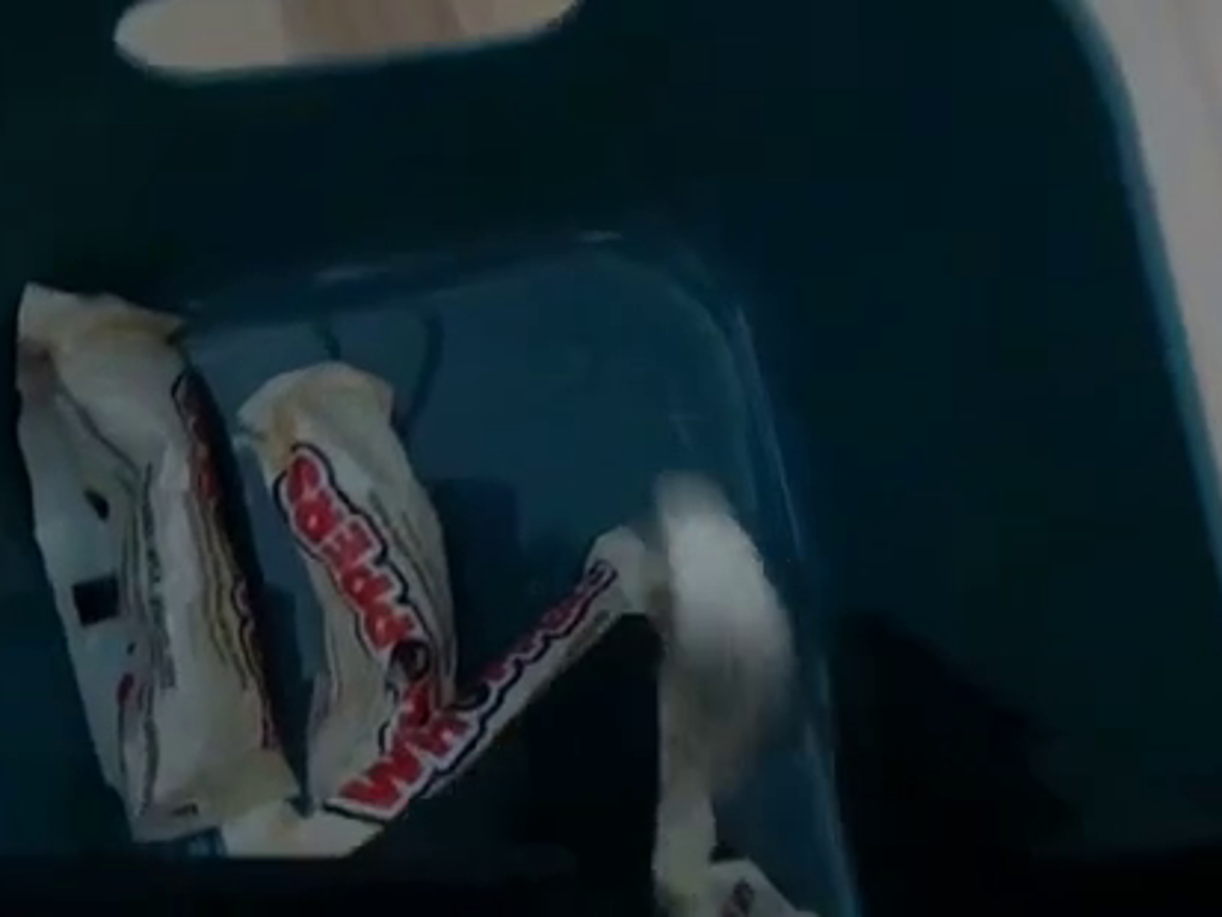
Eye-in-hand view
Measure how far the pale candy wrapper near column 119, row 454 and the packet near column 335, row 465 are from each other. I need it in m. Round it.
approx. 0.03 m
Compute the depth of the dark teal bin in camera coordinates. I need it in m. Round it.
approx. 0.16 m
What is the true length of the pale candy wrapper near column 119, row 454, not its size in pixels (m)? Round it.
approx. 0.07 m
